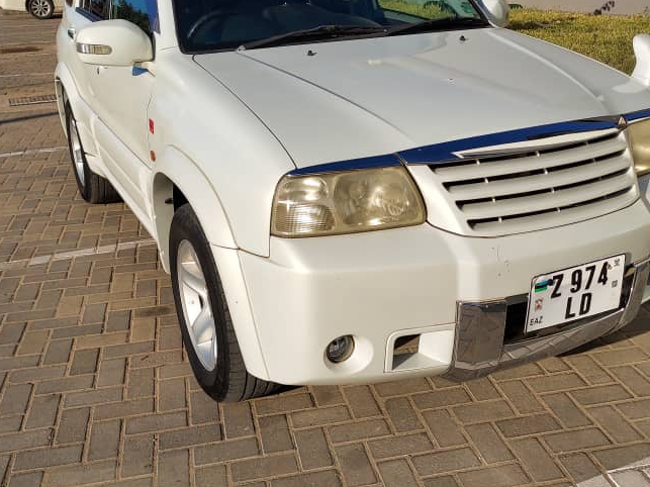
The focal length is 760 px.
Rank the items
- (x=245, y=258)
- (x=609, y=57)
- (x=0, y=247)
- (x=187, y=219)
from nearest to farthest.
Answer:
(x=245, y=258) → (x=187, y=219) → (x=0, y=247) → (x=609, y=57)

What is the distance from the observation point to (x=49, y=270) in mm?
4565

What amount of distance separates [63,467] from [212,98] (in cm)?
146

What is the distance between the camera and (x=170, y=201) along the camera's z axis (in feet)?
11.0

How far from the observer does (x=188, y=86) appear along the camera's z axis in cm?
298

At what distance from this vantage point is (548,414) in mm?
2985

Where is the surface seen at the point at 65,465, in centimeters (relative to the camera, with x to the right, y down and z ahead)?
(-96, 82, 282)

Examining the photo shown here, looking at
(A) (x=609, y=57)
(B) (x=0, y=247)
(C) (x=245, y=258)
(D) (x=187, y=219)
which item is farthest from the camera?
(A) (x=609, y=57)

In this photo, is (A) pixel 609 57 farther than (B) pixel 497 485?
Yes

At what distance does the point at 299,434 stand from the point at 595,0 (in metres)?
17.0

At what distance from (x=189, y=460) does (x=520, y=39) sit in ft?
8.01

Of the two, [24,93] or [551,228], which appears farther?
[24,93]

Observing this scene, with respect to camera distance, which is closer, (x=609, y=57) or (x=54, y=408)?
(x=54, y=408)

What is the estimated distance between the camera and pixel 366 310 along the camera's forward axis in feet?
7.86

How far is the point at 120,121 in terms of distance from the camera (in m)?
3.92

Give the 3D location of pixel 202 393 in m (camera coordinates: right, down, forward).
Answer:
(-0.52, 0.63, 3.22)

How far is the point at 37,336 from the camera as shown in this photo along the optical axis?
377 cm

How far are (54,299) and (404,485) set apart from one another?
2394 millimetres

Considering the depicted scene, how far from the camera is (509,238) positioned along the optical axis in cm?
245

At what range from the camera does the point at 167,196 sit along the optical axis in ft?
11.0

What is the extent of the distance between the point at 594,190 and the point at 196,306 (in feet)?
5.44

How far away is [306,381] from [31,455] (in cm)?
115

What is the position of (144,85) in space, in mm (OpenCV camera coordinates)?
(-821, -719, 3441)
